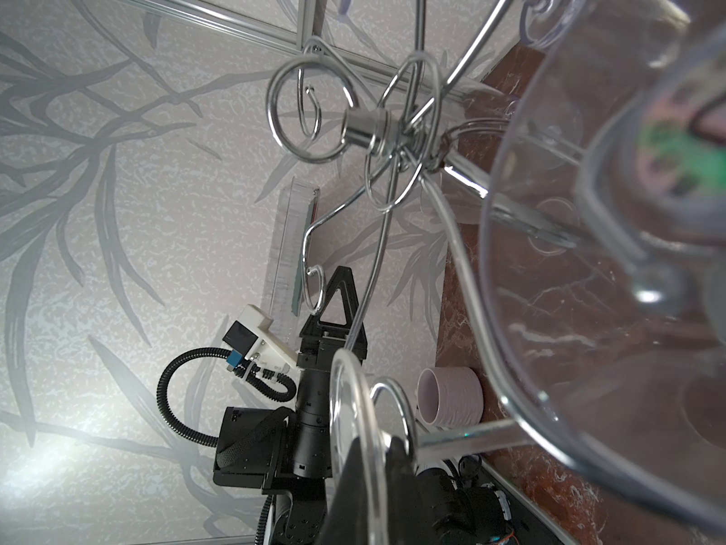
100 cm — is the spot at pixel (273, 20) closer than that to the camera? Reply YES or NO.
YES
Nearer to camera: the spot at pixel (262, 192), or the spot at pixel (436, 370)? Tell me briefly.
The nearer one is the spot at pixel (436, 370).
What's the range from the camera to the spot at pixel (117, 276)? Give it in cm. Roughly is fine. Tell me briefly.
Looks like 62 cm.
Estimate how far from the lens the spot at pixel (336, 415) is. Give it in cm. Roughly is fine. Tell me briefly.
Roughly 12 cm.
How far from the spot at pixel (436, 370) is the spot at pixel (336, 415)? Give it in cm. Roughly is fine. Tell me briefly.
That's roughly 47 cm.
please estimate depth for the spot at pixel (154, 283)
Give it in cm. Roughly is fine. Tell me briefly.
64 cm or so.
how far away is the spot at pixel (488, 514) from the camera in this shot
Give it in cm. Roughly is fine. Tell me briefly.
Around 42 cm.
